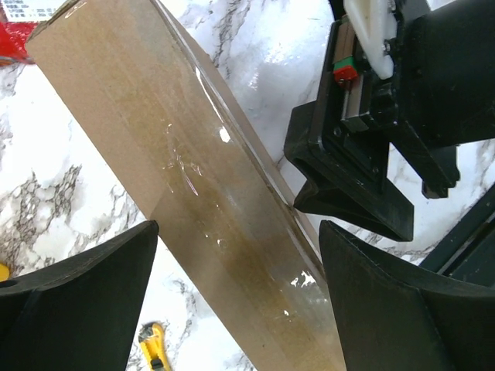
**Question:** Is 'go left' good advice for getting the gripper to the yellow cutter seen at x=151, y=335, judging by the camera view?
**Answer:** Yes

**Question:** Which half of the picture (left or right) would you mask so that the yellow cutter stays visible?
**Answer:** Right

